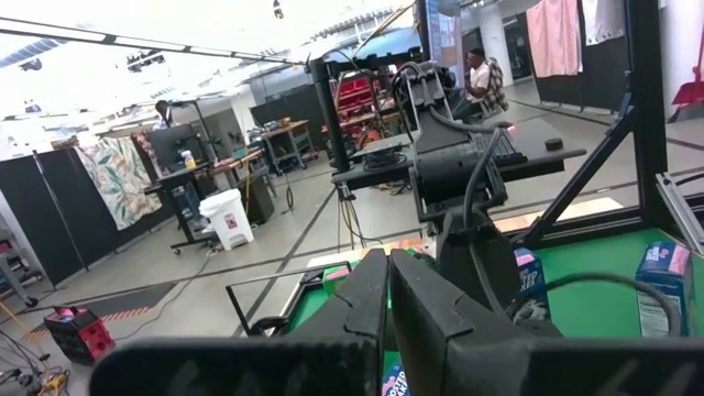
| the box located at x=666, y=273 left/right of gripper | right |
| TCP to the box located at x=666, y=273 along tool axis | 9.0 in |
